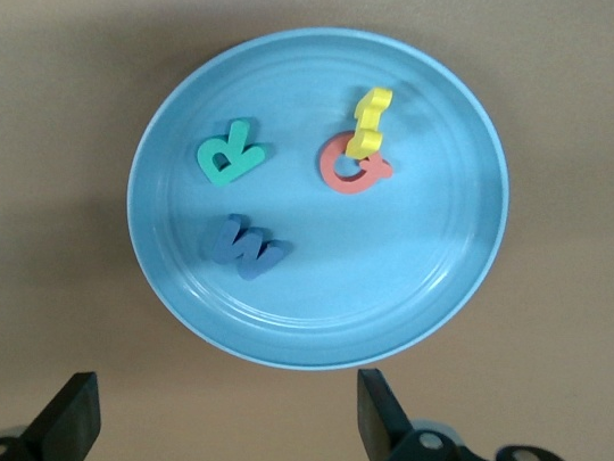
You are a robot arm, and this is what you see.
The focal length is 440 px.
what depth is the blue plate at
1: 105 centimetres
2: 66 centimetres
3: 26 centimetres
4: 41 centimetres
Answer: 3
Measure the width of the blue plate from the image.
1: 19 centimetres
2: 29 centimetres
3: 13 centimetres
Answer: 1
